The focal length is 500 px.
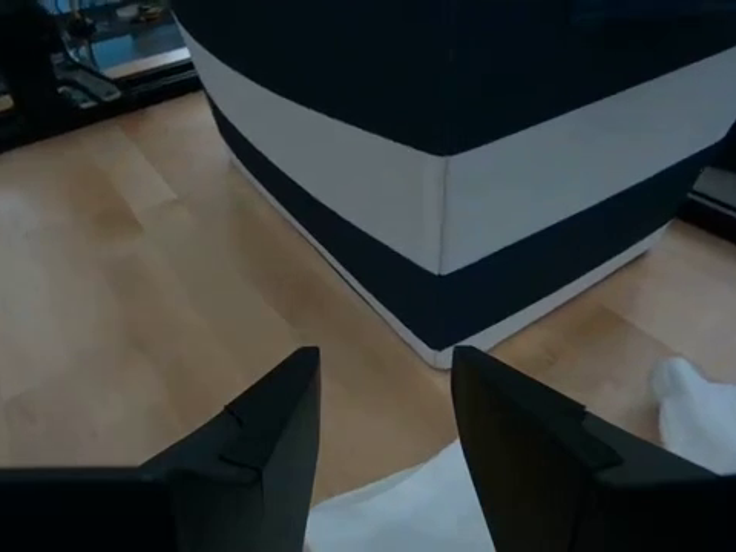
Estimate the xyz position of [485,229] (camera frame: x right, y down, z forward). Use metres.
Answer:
(0.051, -0.021, 0.224)

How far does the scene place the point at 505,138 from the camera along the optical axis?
0.631 ft

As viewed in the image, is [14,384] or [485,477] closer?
[485,477]

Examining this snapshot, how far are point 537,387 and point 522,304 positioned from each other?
21.9 cm

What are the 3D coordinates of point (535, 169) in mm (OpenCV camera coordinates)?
(71, -45, 217)

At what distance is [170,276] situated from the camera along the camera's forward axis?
0.37 m

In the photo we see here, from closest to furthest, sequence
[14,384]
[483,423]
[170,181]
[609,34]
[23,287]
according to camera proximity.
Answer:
[483,423]
[609,34]
[14,384]
[23,287]
[170,181]

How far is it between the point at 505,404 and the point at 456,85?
11.5 cm

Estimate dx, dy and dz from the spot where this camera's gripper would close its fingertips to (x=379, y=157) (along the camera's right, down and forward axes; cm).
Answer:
(-0.1, -6.9, 10.4)

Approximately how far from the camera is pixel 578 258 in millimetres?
298

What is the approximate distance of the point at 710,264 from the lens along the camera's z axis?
14.24 inches

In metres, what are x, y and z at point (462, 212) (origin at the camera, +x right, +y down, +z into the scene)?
(0.038, -0.026, 0.208)

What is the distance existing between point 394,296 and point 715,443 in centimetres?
16.9

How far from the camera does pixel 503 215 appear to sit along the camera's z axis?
0.23 m

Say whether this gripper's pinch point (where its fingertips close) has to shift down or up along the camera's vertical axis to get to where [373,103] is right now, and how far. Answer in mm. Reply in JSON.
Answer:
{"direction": "up", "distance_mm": 86}

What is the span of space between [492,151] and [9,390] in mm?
310

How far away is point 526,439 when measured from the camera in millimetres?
73

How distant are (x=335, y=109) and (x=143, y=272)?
230 mm

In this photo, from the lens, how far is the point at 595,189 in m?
0.26

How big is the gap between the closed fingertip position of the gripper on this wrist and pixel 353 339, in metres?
0.21

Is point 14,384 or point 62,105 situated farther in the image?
point 62,105

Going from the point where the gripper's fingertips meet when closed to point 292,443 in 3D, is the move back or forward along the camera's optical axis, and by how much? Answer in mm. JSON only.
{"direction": "back", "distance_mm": 37}

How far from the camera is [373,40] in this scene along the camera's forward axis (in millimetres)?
176

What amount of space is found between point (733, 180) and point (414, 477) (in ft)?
1.20

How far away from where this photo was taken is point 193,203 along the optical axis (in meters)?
0.45

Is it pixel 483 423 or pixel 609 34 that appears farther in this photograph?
pixel 609 34

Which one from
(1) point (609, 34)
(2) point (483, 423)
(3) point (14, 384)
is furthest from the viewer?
(3) point (14, 384)
